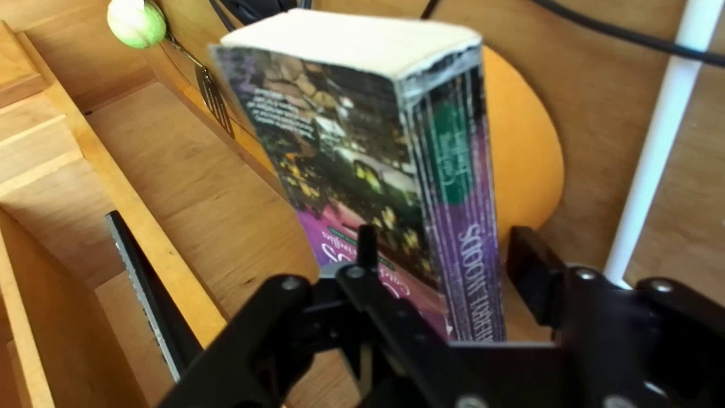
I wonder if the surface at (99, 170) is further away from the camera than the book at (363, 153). Yep
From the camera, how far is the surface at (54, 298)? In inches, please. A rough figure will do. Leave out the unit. 12
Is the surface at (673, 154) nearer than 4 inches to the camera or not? Nope
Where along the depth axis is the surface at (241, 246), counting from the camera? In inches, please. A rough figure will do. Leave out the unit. 18
